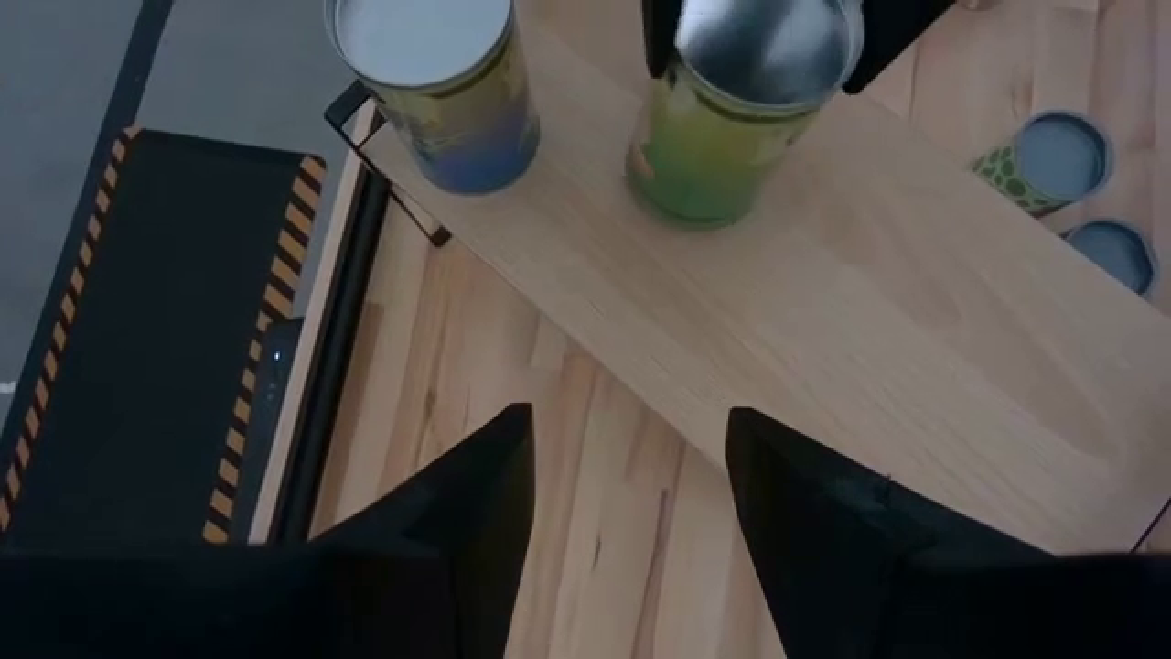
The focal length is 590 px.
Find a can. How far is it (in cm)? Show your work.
Pixel: (765, 57)
Edges: (667, 70), (804, 129)
Span in pixels = sqrt((804 - 667)^2 + (129 - 70)^2) = 149 px
Real span: about 5.2 cm
Depth = focal length * real span / span in pixels = 590 * 5.2 / 149 = 20.6 cm
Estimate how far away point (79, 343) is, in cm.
128.9
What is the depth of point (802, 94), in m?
0.189
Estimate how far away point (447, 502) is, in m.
0.068
